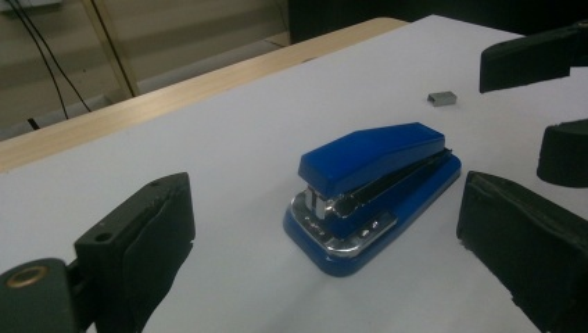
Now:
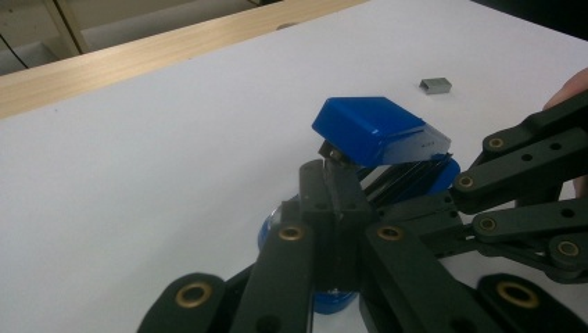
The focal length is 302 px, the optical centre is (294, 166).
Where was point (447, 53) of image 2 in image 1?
[454, 71]
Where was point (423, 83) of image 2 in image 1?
[430, 97]
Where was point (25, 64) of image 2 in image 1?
[90, 110]
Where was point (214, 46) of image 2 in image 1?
[248, 81]
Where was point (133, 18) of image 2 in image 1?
[179, 68]
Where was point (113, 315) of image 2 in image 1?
hidden
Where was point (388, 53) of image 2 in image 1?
[399, 75]
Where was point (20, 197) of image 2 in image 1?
[103, 193]
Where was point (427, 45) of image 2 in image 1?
[436, 66]
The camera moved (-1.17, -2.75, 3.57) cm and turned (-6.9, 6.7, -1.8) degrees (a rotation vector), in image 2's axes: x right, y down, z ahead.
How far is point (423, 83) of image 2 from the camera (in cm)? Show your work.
Match in image 1: (430, 97)
Lens distortion: small
Corrected for the turn = (430, 97) rotated by (6.9, -6.7, 1.8) degrees = (396, 65)
Parallax in x = 396 - 423 = -27 px
Pixels from centre = 396 - 294 = 102 px
Depth = (focal length × move right - pixels from centre × move ahead) / parallax = (302 × (-1.17) - 102 × 3.57) / (-27) = (-353.34 - 364.14) / (-27) = -717.48 / (-27) = 26.6 cm
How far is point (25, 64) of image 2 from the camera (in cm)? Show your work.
Match in image 1: (90, 110)
Lens distortion: small
Corrected for the turn = (90, 110) rotated by (6.9, -6.7, 1.8) degrees = (28, 56)
Parallax in y = 56 - 64 = -8 px, too small to triangulate
Estimated depth ≈ 104.2 cm
